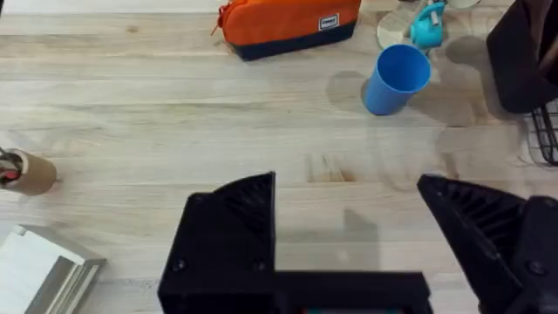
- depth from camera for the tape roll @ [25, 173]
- 45.6 cm or so.
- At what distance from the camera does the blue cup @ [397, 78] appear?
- 50.3 cm or so.
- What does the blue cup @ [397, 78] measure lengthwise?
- Maybe 11.6 cm.
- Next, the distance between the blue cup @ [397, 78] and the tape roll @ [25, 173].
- About 57.2 cm, straight-line.
